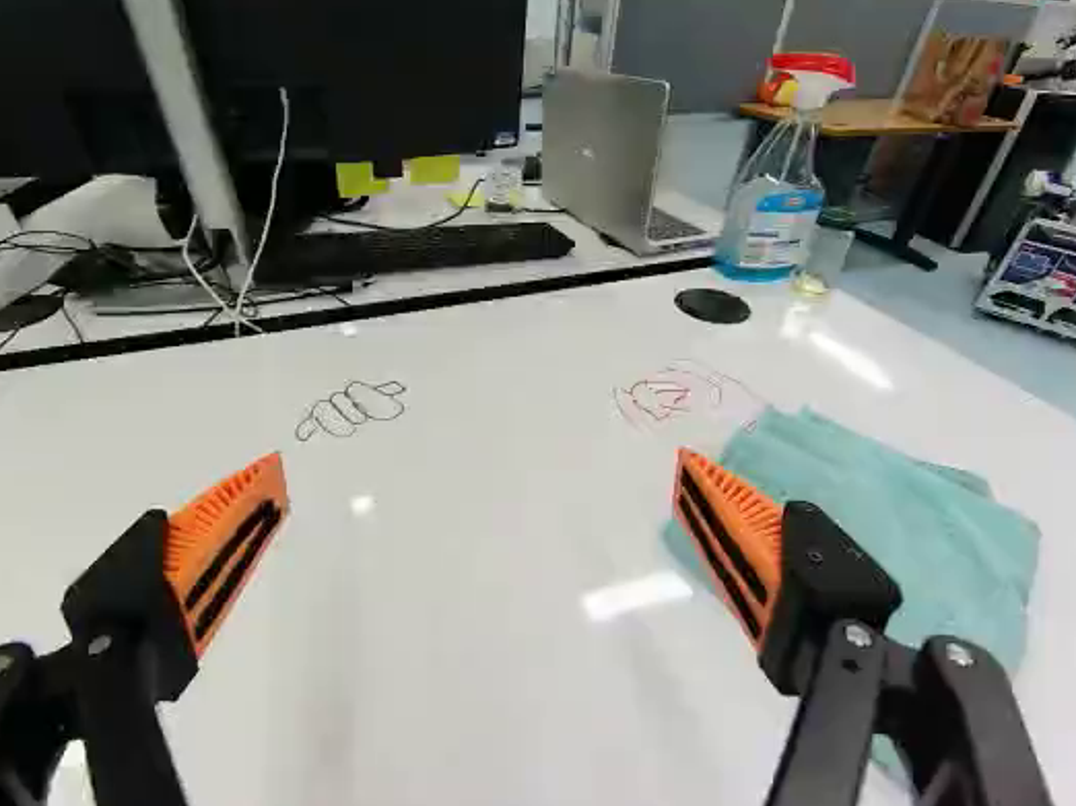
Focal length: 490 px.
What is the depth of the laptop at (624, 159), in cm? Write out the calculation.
True size ≈ 23.2 cm
Opposite edges: (624, 77), (624, 248)
Size in pixels = 248 - 77 = 171 px
Distance = focal length * true size / size in pixels = 490 * 23.2 / 171 = 66.5 cm
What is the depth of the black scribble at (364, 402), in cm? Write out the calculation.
True size ≈ 10.8 cm
Opposite edges: (295, 429), (405, 387)
Size in pixels = sqrt((405 - 295)^2 + (429 - 387)^2) = 118 px
Distance = focal length * true size / size in pixels = 490 * 10.8 / 118 = 44.8 cm
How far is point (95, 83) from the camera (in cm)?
51.0
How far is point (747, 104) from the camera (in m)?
2.053
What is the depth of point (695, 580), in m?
0.324
